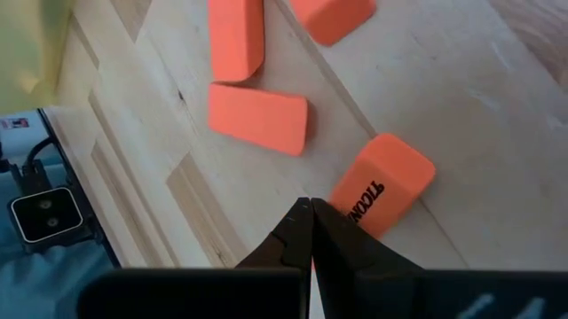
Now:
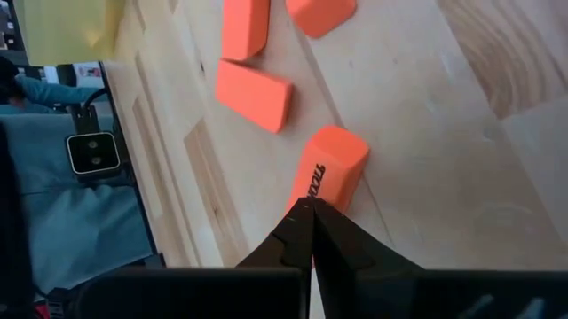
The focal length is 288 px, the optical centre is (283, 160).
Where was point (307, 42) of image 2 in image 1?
[317, 51]
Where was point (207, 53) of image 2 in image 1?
[185, 80]
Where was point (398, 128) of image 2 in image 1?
[448, 129]
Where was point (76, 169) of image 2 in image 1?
[28, 238]
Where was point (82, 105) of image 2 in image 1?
[23, 161]
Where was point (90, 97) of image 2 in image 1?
[32, 151]
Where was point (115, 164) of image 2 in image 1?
[78, 222]
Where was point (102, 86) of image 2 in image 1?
[46, 136]
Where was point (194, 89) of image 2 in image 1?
[173, 122]
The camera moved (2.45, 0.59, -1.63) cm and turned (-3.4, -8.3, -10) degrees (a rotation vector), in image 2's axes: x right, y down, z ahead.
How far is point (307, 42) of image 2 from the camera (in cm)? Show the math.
Match in image 1: (317, 51)
Lens distortion: small
Corrected for the turn = (317, 51) rotated by (3.4, 8.3, 10) degrees = (383, 39)
Shift in x = 383 − 307 = 76 px
Pixels from centre = 383 − 283 = 100 px
Depth = (focal length × move right − pixels from centre × move ahead) ÷ shift = (288 × 2.45 − 100 × (-1.63)) ÷ 76 = (705.6 − (-163)) ÷ 76 = 868.6 ÷ 76 = 11.4 cm
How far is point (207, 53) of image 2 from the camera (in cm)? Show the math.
Match in image 1: (185, 80)
Lens distortion: small
Corrected for the turn = (185, 80) rotated by (3.4, 8.3, 10) degrees = (244, 52)
Shift in x = 244 − 207 = 37 px
Pixels from centre = 244 − 283 = -39 px
Depth = (focal length × move right − pixels from centre × move ahead) ÷ shift = (288 × 2.45 − (-39) × (-1.63)) ÷ 37 = (705.6 − 63.57) ÷ 37 = 642.03 ÷ 37 = 17.4 cm
